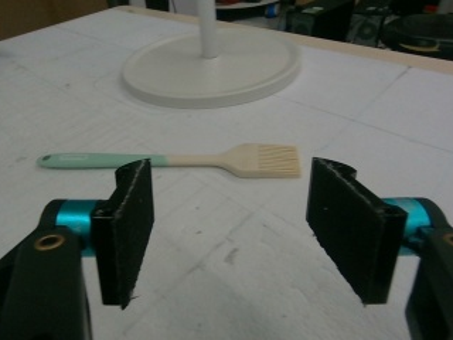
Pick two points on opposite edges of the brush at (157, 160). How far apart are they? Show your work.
Real size: about 20.1 cm
Opposite edges: (37, 160), (297, 160)
Size in the image = 297 - 37 = 260 px
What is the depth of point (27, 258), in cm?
6.0
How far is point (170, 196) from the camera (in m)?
0.21
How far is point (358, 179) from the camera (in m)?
0.20
